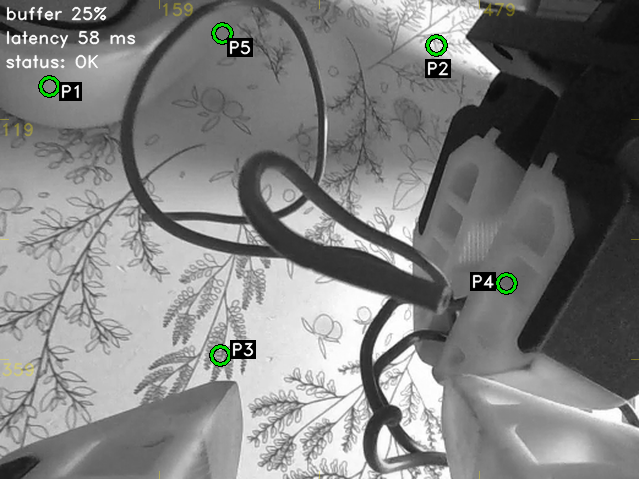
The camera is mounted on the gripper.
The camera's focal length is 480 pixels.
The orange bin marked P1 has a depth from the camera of 15.3 cm.
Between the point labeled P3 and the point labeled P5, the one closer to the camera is the point labeled P3.
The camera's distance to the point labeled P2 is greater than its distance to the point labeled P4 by 18.6 cm.
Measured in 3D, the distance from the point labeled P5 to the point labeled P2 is 13.4 cm.
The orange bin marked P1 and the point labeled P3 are 11.2 cm apart.
